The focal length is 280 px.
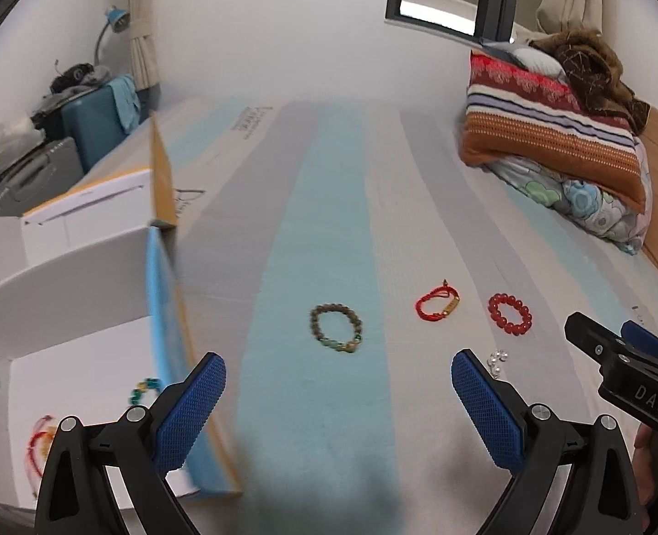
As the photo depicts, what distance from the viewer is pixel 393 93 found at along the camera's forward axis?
3.196 ft

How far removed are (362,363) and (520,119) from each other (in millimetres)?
830

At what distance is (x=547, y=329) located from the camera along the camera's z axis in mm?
322

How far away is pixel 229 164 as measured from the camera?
62.0cm

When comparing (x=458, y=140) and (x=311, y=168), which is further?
(x=458, y=140)

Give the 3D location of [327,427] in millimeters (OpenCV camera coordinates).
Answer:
(-3, 145, 226)

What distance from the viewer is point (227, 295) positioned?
1.071 ft

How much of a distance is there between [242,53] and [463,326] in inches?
47.54

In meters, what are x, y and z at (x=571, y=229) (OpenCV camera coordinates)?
(0.707, -0.121, 0.593)

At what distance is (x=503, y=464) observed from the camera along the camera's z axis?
54 millimetres

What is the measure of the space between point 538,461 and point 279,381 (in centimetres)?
24.5

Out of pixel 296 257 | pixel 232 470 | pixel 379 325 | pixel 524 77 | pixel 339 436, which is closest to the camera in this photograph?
pixel 232 470

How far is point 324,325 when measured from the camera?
0.30 metres

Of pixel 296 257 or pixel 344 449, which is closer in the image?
pixel 344 449

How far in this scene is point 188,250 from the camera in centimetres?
38.2

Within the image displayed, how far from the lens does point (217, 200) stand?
19.43 inches

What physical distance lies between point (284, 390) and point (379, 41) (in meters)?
1.19

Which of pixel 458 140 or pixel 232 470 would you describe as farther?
pixel 458 140

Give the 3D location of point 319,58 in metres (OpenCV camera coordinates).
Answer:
(-0.044, -0.828, 0.890)

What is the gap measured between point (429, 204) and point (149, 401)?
581mm

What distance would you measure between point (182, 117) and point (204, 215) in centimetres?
68.7

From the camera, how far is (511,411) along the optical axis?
0.201ft

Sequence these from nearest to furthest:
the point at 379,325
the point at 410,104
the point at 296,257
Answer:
the point at 379,325 < the point at 296,257 < the point at 410,104
